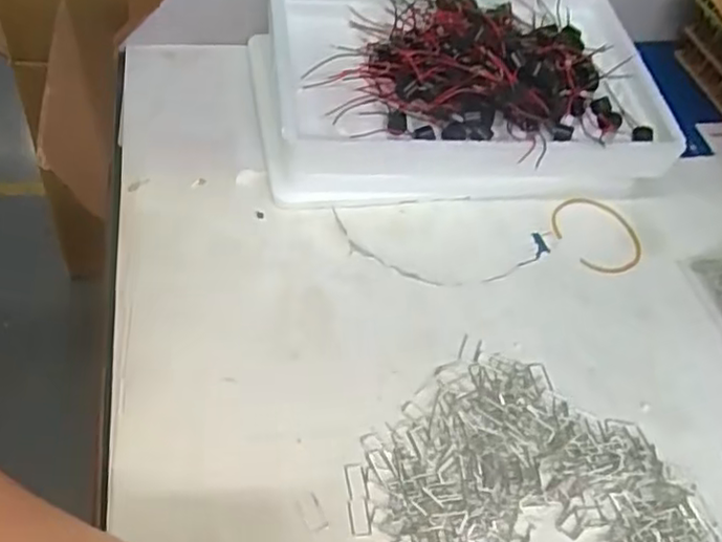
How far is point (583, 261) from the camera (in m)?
0.408
